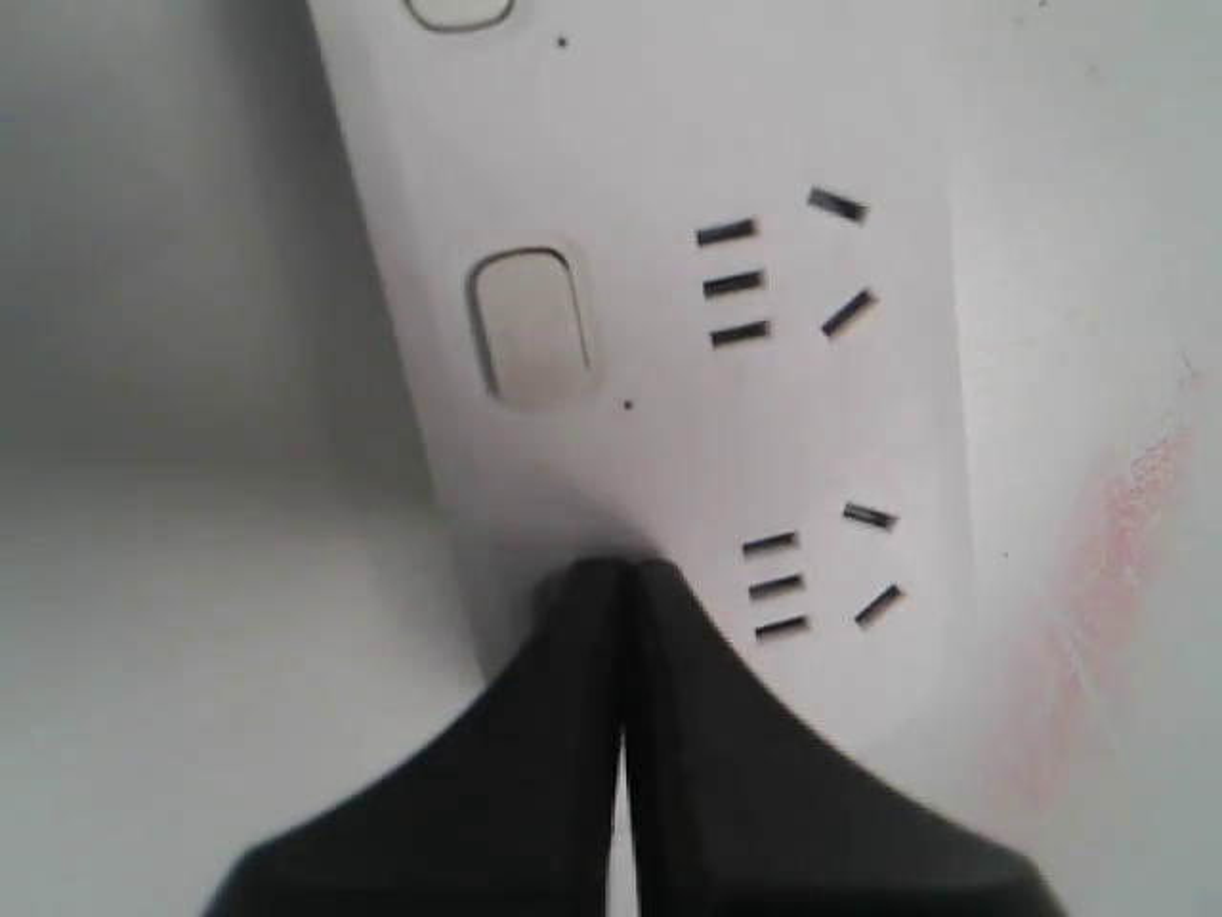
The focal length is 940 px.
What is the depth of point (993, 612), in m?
0.153
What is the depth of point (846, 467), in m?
0.121
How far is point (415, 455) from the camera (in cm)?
12.4
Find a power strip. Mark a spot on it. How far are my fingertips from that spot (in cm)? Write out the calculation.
Where the fingertips would meet: pixel (621, 680), depth ≈ 12.0 cm
Power strip: pixel (659, 224), depth ≈ 10.6 cm
Ahead = object depth - fingertip depth = 10.6 - 12.0 = -1.4 cm
Right of the fingertips ≈ 0.4 cm
Down from the fingertips ≈ -5.5 cm
Distance = sqrt(ahead^2 + right^2 + down^2) = sqrt((-1.4)^2 + 0.4^2 + (-5.5)^2) = 5.7 cm
